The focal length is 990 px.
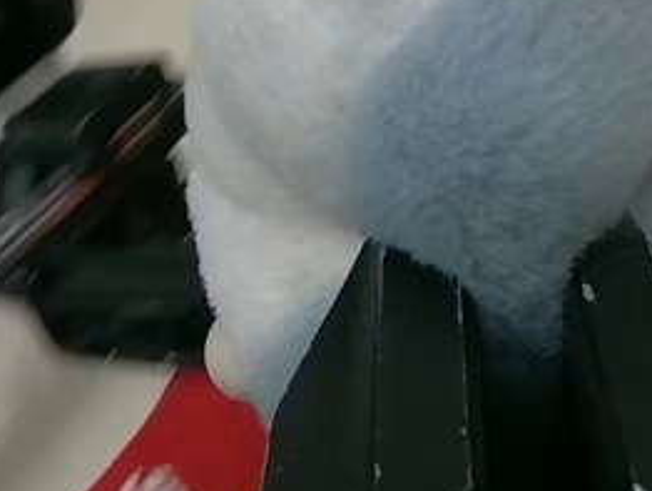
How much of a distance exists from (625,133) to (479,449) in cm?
2.6

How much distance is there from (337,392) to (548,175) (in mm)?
22

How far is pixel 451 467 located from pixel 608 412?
0.036 ft

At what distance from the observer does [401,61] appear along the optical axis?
0.079 meters

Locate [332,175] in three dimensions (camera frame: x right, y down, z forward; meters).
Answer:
(0.001, -0.006, 0.085)

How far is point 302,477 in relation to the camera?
0.064 metres

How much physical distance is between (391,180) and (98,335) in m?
0.147

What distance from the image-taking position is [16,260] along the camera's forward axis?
21.8 centimetres

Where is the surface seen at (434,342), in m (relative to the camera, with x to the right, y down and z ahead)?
(0.007, 0.006, 0.067)

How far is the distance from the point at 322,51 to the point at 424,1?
0.035ft

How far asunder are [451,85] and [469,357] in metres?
0.021

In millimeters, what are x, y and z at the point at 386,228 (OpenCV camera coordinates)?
(5, -2, 79)

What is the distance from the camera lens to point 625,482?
0.203 ft

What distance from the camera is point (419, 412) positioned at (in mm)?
64

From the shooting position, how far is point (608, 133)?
71 millimetres

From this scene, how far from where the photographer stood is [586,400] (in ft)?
0.219

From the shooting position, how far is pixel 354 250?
0.086 m

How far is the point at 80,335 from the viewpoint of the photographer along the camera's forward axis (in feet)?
0.706
